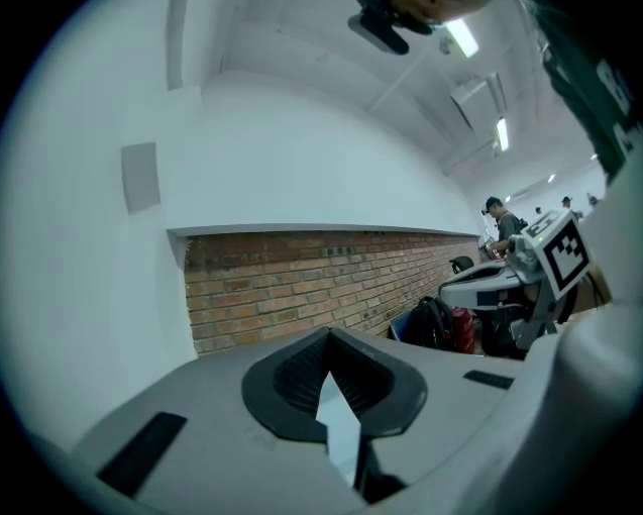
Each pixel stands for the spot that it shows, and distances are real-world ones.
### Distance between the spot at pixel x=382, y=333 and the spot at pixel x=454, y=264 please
31.1 inches

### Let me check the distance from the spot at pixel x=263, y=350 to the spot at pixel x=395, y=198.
48.6 inches

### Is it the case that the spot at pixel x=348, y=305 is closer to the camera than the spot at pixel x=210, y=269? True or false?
false

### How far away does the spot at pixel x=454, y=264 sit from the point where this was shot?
37.8 inches

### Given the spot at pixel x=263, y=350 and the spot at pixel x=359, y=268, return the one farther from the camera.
the spot at pixel x=359, y=268

